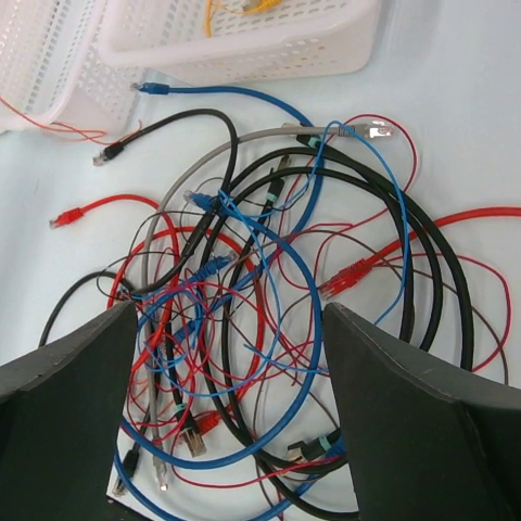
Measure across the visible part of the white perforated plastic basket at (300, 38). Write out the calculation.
Real size: about 24.0 cm
Edges: (101, 42), (372, 42)
Size in pixels = 372 - 101 = 271 px
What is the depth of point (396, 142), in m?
0.33
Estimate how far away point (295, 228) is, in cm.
35.3
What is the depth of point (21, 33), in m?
0.58
